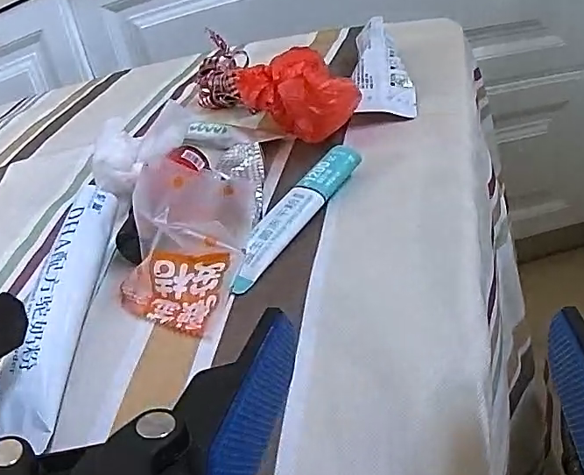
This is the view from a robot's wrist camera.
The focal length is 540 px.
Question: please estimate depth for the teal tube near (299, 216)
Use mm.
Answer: 226

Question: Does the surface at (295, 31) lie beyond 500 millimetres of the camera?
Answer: Yes

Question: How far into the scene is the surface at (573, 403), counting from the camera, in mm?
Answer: 91

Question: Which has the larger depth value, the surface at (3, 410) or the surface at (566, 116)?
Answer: surface at (566, 116)

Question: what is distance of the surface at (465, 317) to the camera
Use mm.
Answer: 165

